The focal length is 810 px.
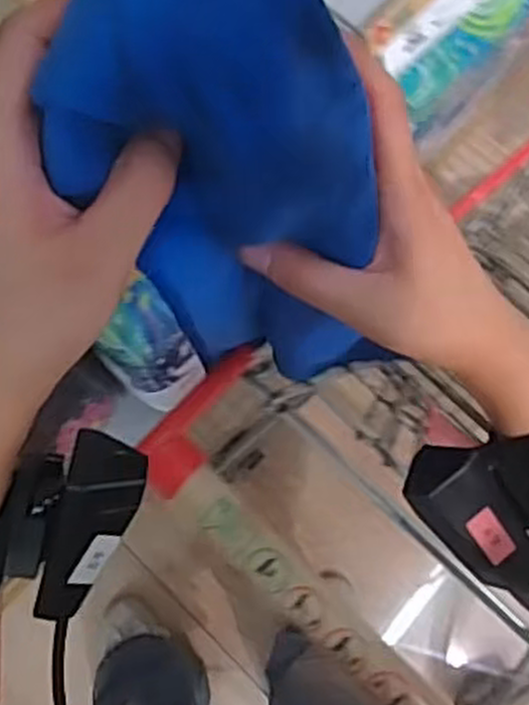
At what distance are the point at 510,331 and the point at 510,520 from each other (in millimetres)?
81

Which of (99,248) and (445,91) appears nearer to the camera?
(99,248)

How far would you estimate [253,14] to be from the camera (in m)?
0.218

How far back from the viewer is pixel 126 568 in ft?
4.445

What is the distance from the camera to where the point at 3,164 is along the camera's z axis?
23.7cm

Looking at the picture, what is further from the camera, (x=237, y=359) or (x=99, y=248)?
(x=237, y=359)

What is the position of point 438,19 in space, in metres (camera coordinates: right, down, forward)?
(0.232, -0.442, 1.014)

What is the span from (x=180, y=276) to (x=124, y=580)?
3.738 ft

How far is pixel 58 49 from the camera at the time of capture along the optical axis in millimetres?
228

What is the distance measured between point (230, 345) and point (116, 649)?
99.4 cm

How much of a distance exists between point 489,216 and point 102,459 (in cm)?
82.3

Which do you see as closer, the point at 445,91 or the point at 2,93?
the point at 2,93

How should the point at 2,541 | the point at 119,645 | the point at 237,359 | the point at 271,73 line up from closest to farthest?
the point at 271,73
the point at 2,541
the point at 237,359
the point at 119,645

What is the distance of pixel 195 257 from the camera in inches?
11.73

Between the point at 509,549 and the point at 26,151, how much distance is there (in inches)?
9.82

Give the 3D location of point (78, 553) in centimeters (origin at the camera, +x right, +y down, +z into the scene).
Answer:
(-6.8, 7.3, 31.5)

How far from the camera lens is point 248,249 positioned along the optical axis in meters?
0.319

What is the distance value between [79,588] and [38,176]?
16.6 cm

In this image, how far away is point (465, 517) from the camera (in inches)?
13.59

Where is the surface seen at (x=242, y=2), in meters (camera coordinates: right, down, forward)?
(-0.006, -0.098, 0.215)

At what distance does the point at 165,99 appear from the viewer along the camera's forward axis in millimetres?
225

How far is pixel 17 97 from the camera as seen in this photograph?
0.236 m

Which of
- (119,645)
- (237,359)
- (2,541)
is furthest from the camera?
(119,645)
